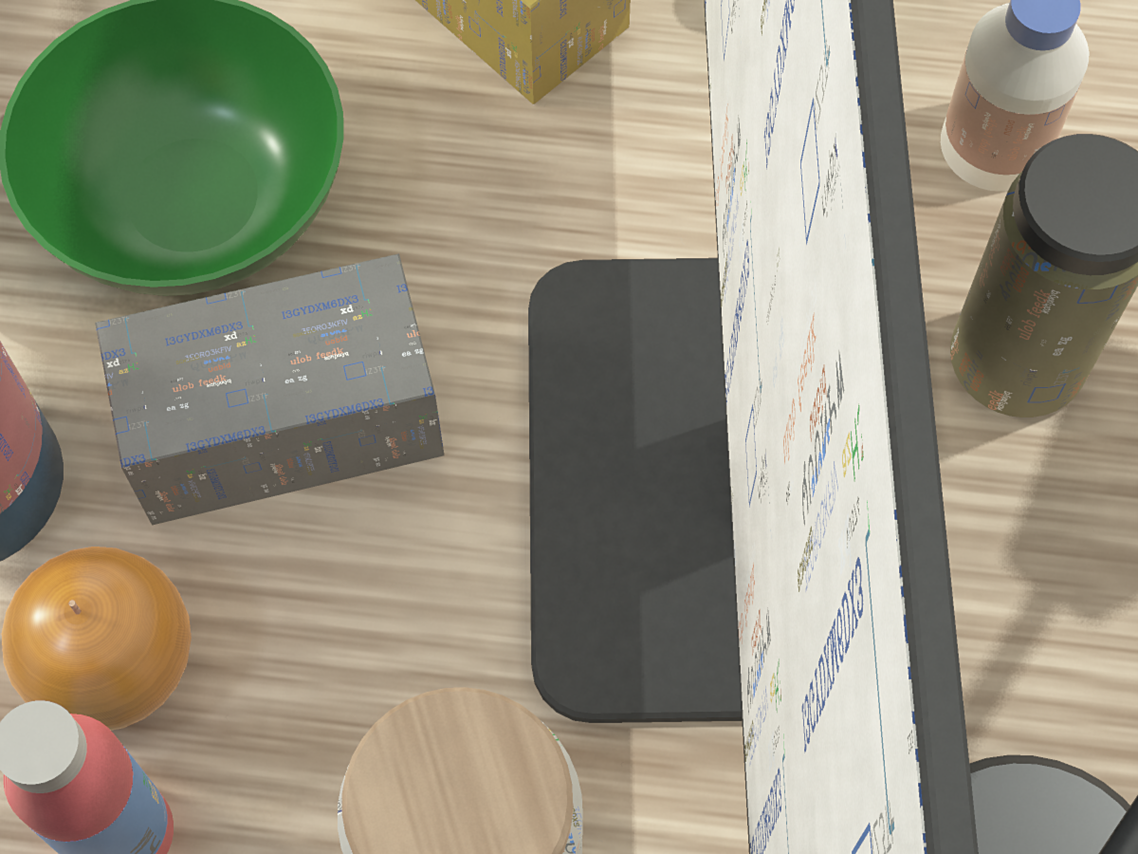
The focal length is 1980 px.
[request] At what distance from the camera does the bowl at (172, 144) appear?
[reply] 95.5 cm
[request] Report the depth value at the jar at (1051, 277).
[reply] 78.3 cm
[request] Give an estimate of the distance between the bottle at (1014, 89) and the jar at (1051, 277).
[reply] 13.0 cm
[request] What's the depth of the bottle at (1014, 89) in this frame?
[reply] 87.6 cm
[request] need distance the spot at pixel (333, 805) to the bowl at (172, 144)
[reply] 33.3 cm
[request] So how far is the spot at pixel (719, 213) from the spot at pixel (27, 643)?
[reply] 32.8 cm
[request] Would the spot at pixel (561, 166) be more than 50 cm from the camera in this shot?
[reply] yes
